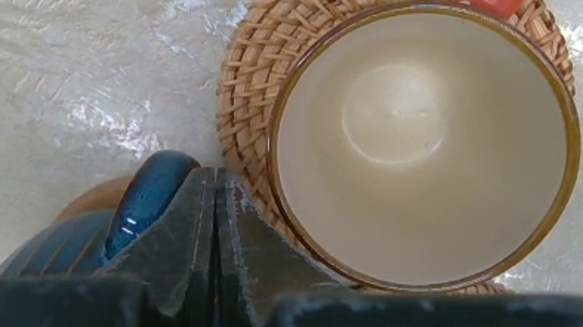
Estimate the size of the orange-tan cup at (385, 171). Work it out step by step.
Actual size ≈ 6.3 cm
Opposite edges: (295, 230), (551, 64)
Size in the image = √((551 − 295)² + (230 − 64)²) = 305 px
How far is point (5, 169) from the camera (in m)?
0.214
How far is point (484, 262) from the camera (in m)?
0.126
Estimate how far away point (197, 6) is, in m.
0.190
